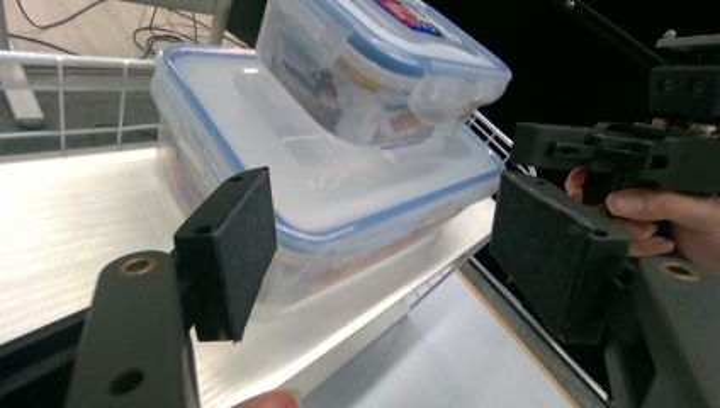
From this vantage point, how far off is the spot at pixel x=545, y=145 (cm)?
approx. 21.6 centimeters

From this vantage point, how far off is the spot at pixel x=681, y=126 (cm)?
approx. 23.1 centimeters

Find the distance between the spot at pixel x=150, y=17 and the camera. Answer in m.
approx. 1.948 meters

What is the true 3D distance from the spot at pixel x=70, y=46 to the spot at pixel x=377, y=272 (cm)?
approx. 190.9 centimeters

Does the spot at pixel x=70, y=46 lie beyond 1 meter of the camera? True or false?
true

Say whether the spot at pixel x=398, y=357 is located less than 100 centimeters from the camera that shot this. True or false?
true

